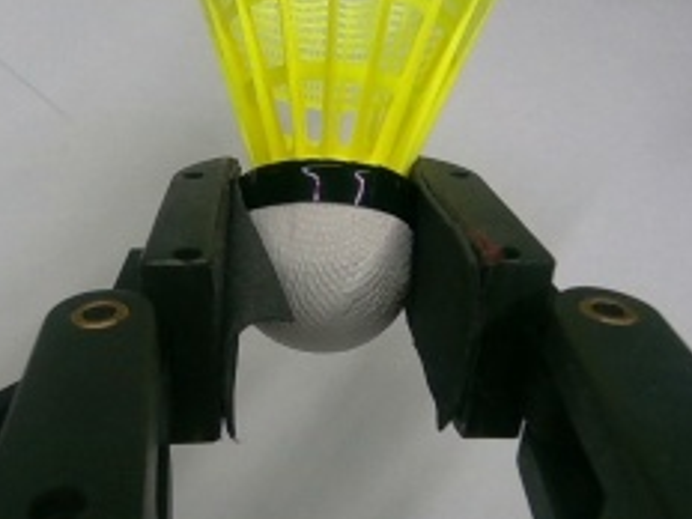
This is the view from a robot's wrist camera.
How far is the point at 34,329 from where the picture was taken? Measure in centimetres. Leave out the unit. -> 14.9
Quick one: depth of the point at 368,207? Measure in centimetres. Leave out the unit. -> 10.0
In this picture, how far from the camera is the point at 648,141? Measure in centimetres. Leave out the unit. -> 21.0
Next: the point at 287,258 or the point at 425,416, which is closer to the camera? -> point at 287,258
